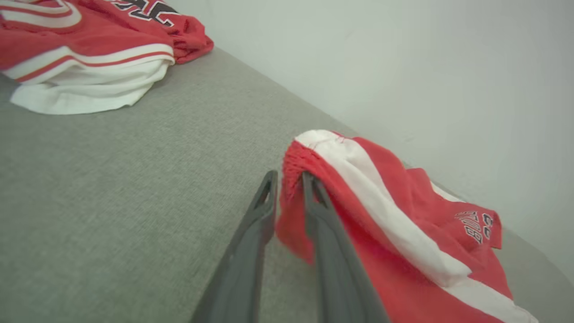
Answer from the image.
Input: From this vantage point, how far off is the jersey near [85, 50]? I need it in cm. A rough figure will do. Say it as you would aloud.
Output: seventeen centimetres
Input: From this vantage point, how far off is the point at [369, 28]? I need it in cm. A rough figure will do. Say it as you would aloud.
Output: forty-three centimetres
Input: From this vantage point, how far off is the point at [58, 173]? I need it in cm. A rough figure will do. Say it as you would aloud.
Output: thirteen centimetres
